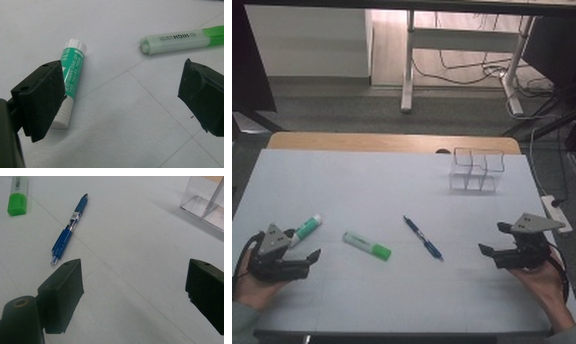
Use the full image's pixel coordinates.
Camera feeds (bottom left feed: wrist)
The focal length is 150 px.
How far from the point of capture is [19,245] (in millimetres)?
212

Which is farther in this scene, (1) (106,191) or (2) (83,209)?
(1) (106,191)

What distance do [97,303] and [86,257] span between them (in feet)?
0.207

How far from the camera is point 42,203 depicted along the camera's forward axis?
0.874ft

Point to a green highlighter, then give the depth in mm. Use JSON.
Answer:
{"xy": [17, 196], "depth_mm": 254}

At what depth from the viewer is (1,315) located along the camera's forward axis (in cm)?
15.9

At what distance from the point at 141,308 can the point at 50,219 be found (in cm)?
18.9

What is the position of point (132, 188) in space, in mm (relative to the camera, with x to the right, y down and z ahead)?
(39, -138, 290)

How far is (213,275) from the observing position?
74 mm

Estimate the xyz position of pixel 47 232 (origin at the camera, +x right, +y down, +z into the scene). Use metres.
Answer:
(-0.093, -0.040, 0.225)

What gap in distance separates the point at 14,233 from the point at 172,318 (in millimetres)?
237

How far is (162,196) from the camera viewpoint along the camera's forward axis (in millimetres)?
273

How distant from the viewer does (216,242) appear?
207 mm

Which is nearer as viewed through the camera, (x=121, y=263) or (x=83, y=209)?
(x=121, y=263)

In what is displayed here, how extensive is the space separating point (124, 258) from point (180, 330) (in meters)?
0.100

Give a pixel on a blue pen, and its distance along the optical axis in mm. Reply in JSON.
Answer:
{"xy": [69, 228], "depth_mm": 219}

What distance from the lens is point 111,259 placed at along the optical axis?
19.4 centimetres

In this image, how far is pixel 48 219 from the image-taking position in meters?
0.242
